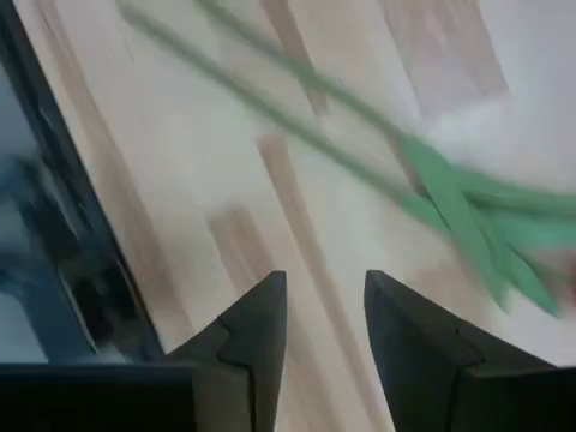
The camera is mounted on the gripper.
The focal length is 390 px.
Along the camera's viewing axis, the spot at pixel (343, 376) is 8.7 inches out.
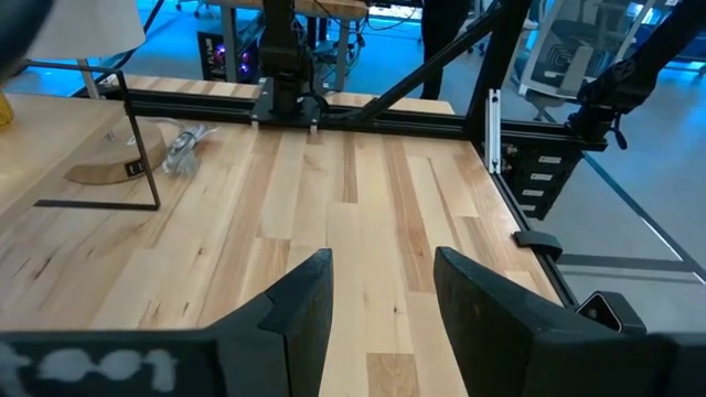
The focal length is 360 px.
Along the camera's viewing axis, the spot at pixel (238, 328) is 2.4 inches out.
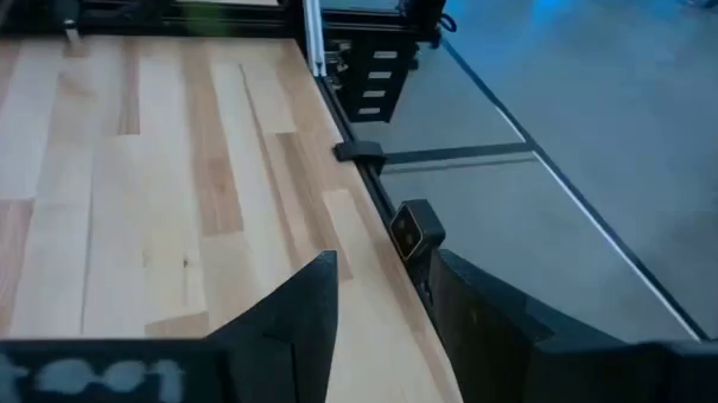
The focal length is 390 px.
Along the camera's viewing axis, the spot at pixel (528, 205) is 69.7 inches out.
